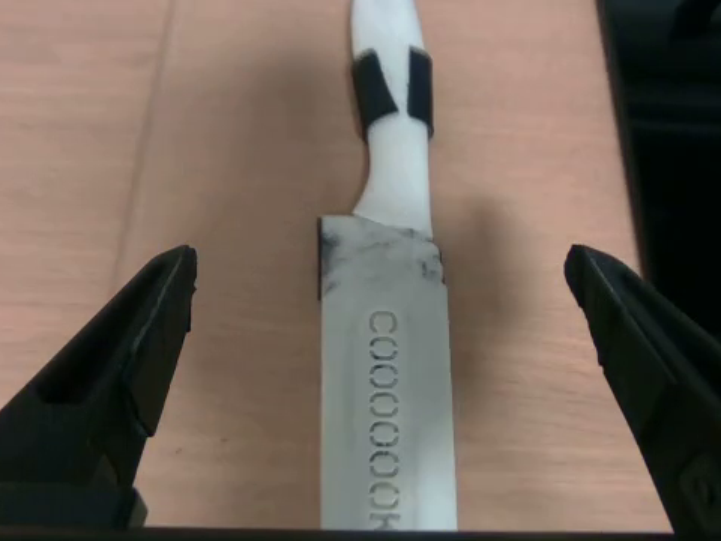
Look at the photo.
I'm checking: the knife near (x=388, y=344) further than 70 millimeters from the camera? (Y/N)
Y
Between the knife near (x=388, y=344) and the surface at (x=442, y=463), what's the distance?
37 millimeters
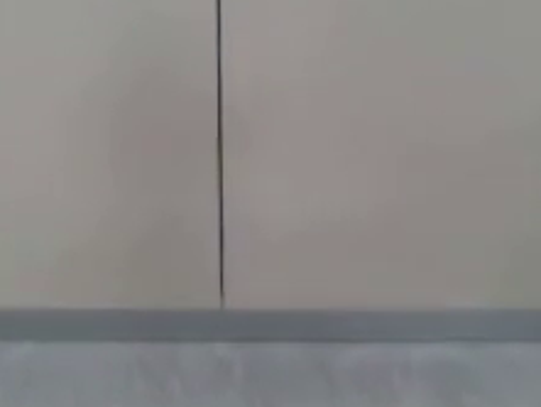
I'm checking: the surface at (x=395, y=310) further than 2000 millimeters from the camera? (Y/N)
N
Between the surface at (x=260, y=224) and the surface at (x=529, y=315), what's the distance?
358 millimeters
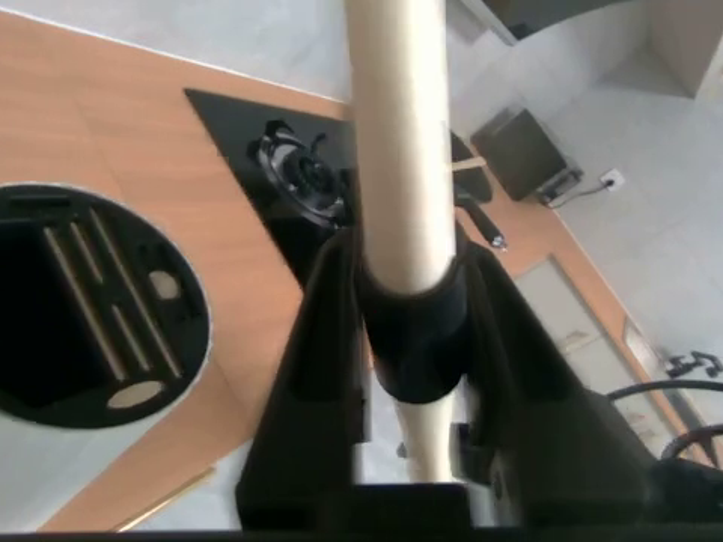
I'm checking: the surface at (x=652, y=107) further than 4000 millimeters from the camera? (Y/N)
N
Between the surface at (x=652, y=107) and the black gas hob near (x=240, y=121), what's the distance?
1590 millimeters
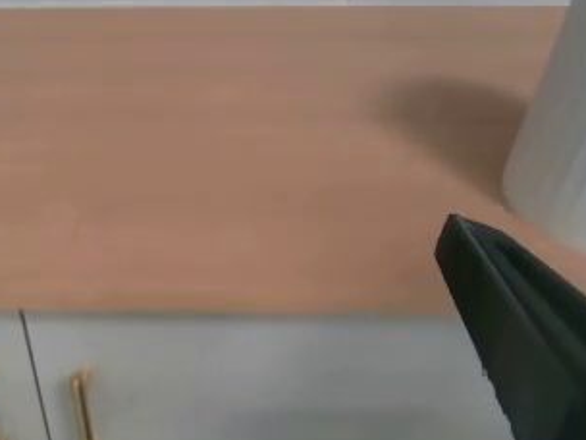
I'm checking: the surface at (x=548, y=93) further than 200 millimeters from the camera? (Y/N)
Y
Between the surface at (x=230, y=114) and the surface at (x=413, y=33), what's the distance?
328 millimeters
